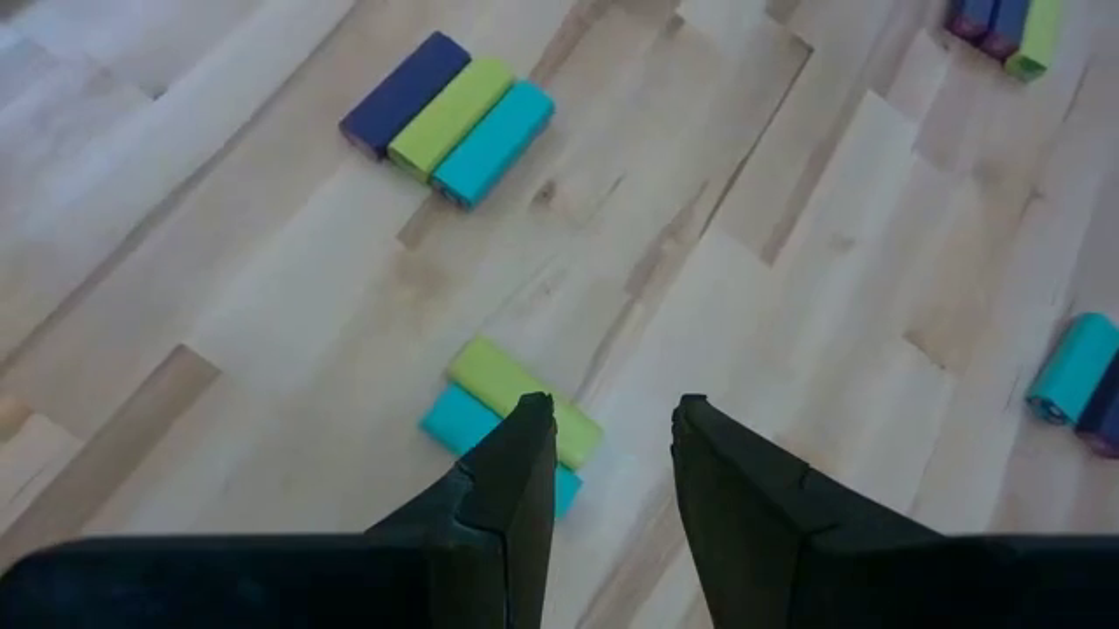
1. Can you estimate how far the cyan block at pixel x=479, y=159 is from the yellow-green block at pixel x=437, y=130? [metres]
I'd say 0.026 m.
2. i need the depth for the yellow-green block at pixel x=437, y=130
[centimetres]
Roughly 28.5 cm.
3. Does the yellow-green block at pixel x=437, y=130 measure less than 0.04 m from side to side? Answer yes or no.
Yes.
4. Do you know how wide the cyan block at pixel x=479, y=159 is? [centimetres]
Roughly 2.7 cm.
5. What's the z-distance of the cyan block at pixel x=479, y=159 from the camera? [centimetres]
Approximately 28.5 cm.
